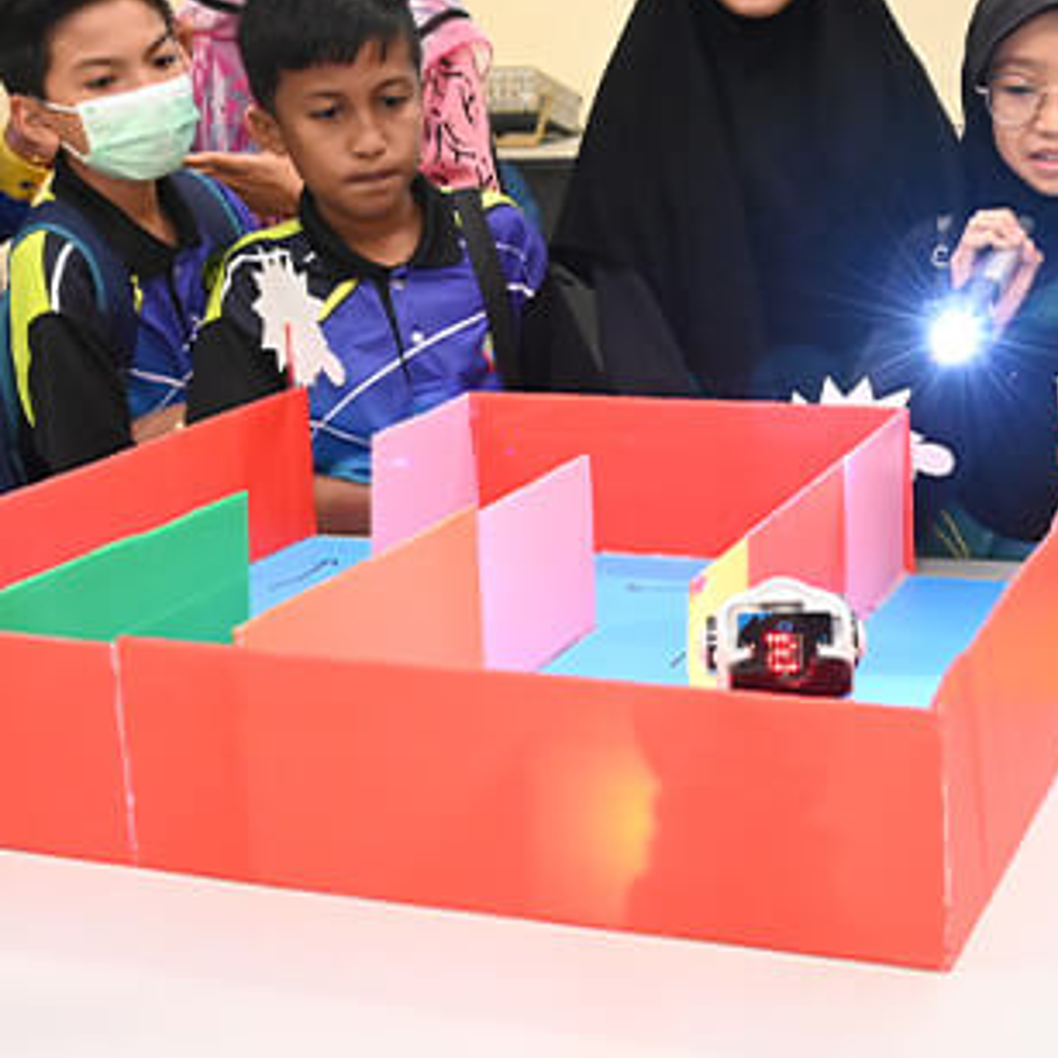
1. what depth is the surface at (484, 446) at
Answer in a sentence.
From the lens, the surface at (484, 446) is about 2.20 m away.
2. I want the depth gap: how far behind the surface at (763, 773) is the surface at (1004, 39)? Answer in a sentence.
The distance from the camera to the surface at (1004, 39) exceeds that to the surface at (763, 773) by 0.78 m.
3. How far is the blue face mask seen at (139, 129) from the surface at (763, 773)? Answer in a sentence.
The blue face mask seen at (139, 129) and the surface at (763, 773) are 1.25 m apart.
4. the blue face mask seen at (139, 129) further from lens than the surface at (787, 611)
yes
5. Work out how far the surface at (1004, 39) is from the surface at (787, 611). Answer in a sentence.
Between the surface at (1004, 39) and the surface at (787, 611), the distance is 0.80 m.
